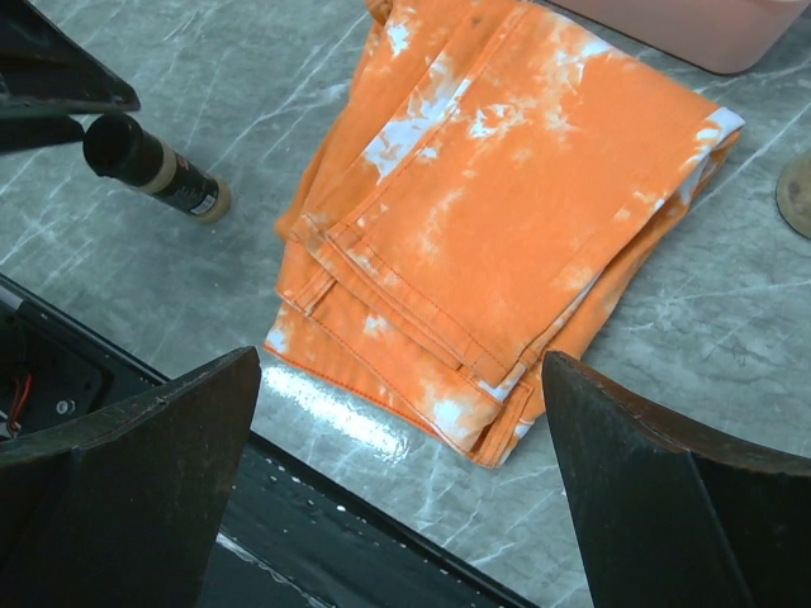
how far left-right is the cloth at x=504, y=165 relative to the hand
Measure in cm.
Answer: right 6.3
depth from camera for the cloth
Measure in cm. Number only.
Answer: 32.9
